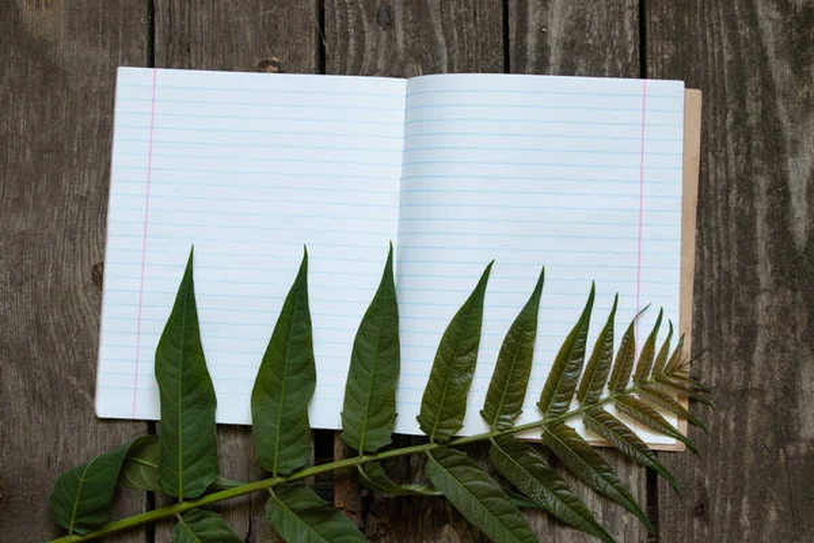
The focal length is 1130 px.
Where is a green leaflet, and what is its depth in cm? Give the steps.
Location: (186, 401)
Endpoints: (189, 496), (191, 251)
Size in the image = sqrt((191 - 189)**2 + (496 - 251)**2) = 245 px
Actual size ~ 13.7 cm
Depth = focal length * actual size / size in the image = 1130 * 13.7 / 245 = 63.2 cm
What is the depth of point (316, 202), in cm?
67.2
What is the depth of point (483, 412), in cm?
64.7
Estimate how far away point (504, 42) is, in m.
0.68
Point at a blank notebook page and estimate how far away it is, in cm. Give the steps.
Location: (535, 213)
Endpoints: (396, 425), (643, 83)
Size in the image = sqrt((643 - 396)**2 + (425 - 83)**2) = 422 px
Actual size ~ 24.8 cm
Depth = focal length * actual size / size in the image = 1130 * 24.8 / 422 = 66.4 cm
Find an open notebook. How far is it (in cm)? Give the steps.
Location: (369, 198)
Endpoints: (109, 243), (683, 186)
Size in the image = sqrt((683 - 109)**2 + (243 - 186)**2) = 577 px
Actual size ~ 34.1 cm
Depth = focal length * actual size / size in the image = 1130 * 34.1 / 577 = 66.8 cm
